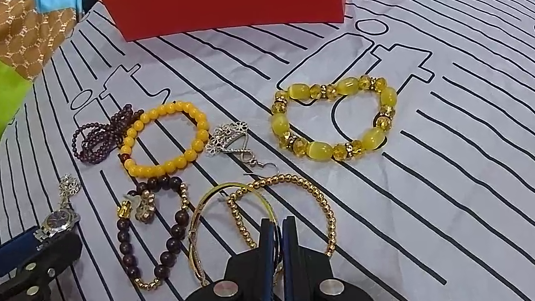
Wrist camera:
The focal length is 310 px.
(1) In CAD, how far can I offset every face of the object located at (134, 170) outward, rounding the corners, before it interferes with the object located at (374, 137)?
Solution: 41 millimetres
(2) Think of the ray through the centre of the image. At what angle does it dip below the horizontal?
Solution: 55°
